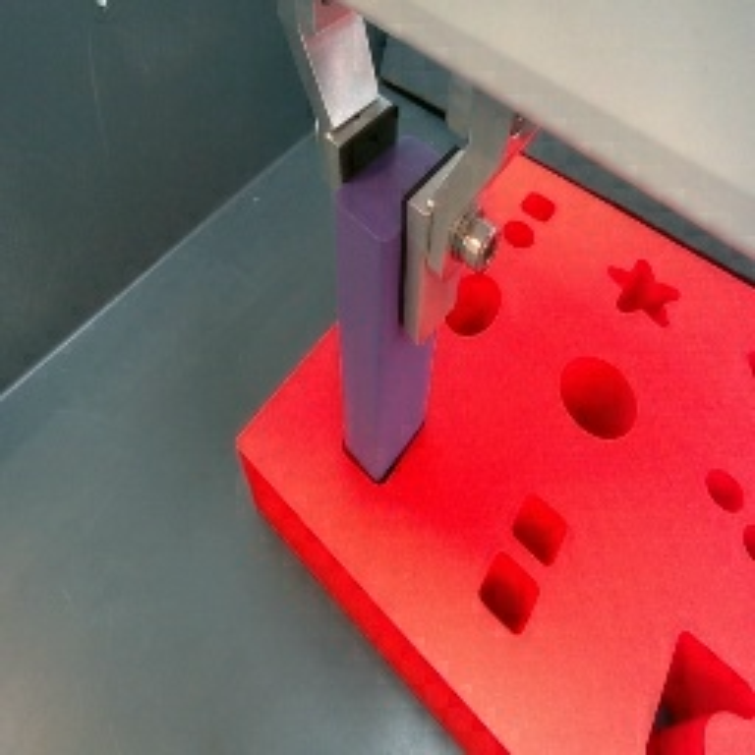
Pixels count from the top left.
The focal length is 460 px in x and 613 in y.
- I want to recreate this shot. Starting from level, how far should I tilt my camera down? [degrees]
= 53
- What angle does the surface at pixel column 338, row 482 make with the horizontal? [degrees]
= 1
